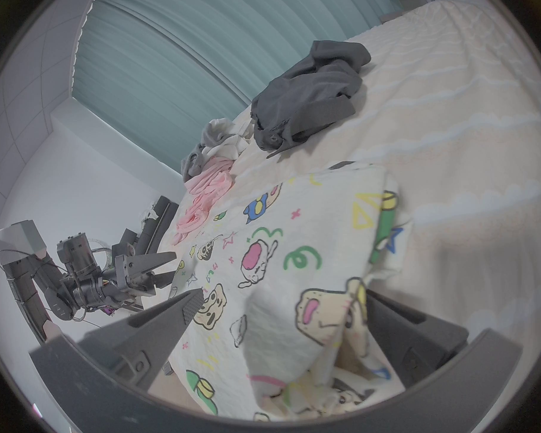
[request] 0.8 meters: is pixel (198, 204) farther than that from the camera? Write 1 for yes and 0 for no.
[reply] 0
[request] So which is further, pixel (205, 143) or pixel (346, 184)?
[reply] pixel (205, 143)
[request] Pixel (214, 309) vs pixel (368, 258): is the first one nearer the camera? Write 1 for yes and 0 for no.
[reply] 0
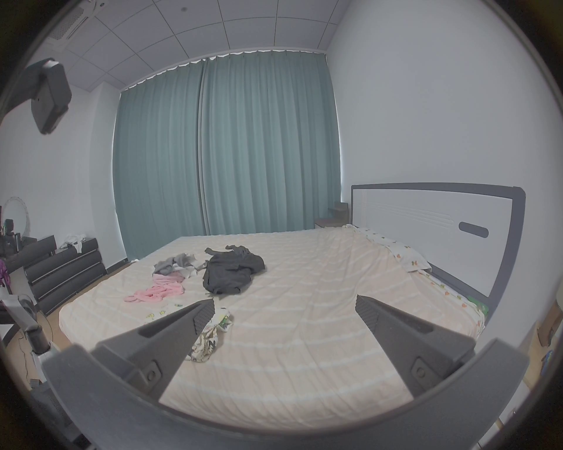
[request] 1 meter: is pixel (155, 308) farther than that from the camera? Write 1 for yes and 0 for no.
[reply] 0
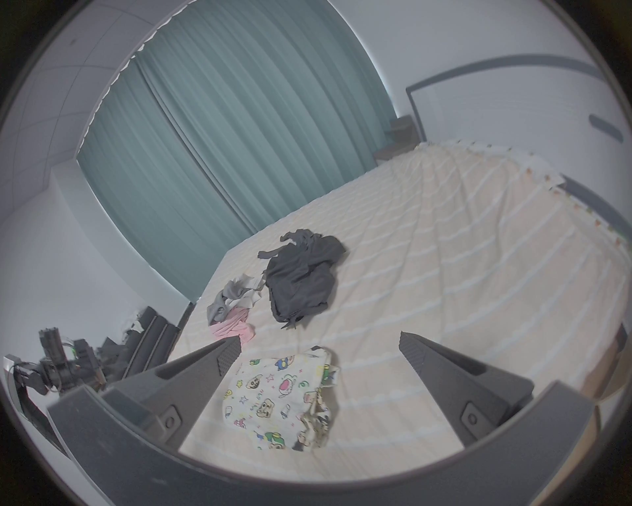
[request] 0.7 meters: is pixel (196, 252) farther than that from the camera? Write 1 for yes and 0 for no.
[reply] 1
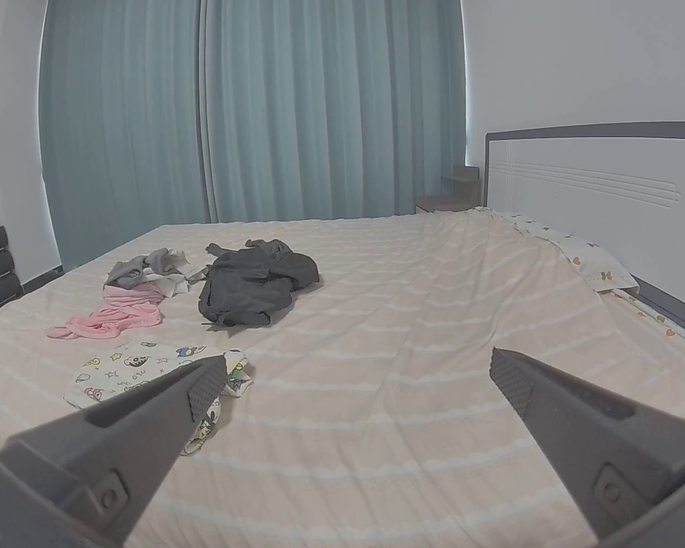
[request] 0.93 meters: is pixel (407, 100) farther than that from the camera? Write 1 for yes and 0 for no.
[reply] 1
